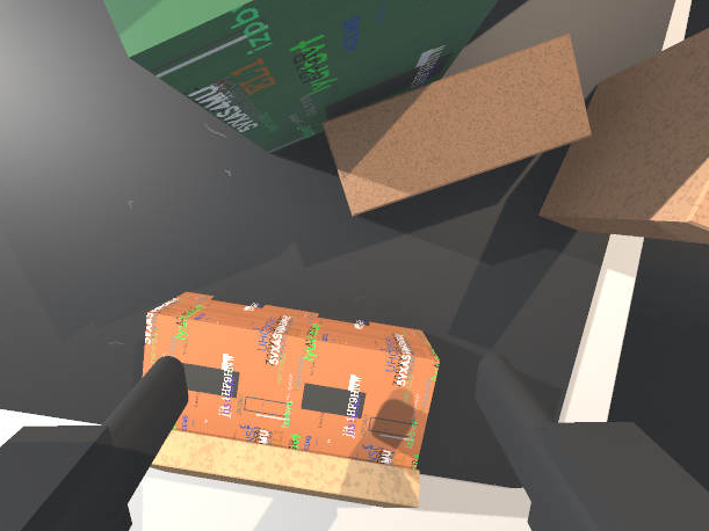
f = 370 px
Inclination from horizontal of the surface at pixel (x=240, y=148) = 0°
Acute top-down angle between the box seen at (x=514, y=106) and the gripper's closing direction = 18°
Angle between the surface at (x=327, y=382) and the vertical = 90°
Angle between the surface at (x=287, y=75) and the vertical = 0°
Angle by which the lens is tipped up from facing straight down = 9°
